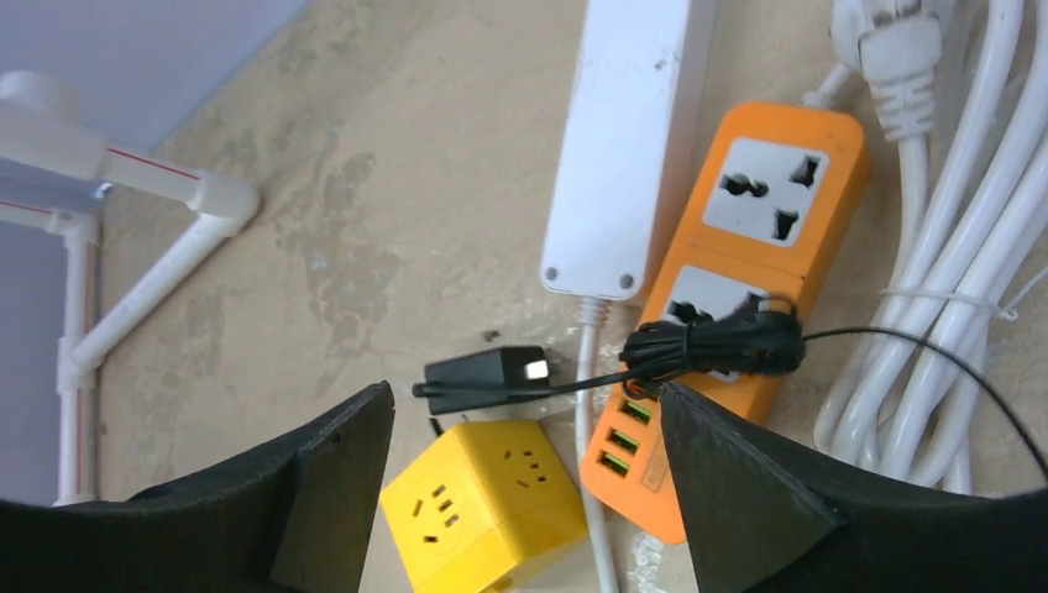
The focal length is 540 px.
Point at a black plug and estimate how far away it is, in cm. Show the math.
Position in the image: (511, 365)
Opposite edges: (412, 390), (550, 368)
Apparent span = sqrt((550 - 412)^2 + (390 - 368)^2) = 140 px
True span: about 6.7 cm
Depth = focal length * true span / apparent span = 540 * 6.7 / 140 = 25.8 cm
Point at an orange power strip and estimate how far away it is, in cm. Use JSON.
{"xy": [784, 176], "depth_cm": 18.2}
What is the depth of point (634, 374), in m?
0.191
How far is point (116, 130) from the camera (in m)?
0.634
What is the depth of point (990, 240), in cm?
14.4
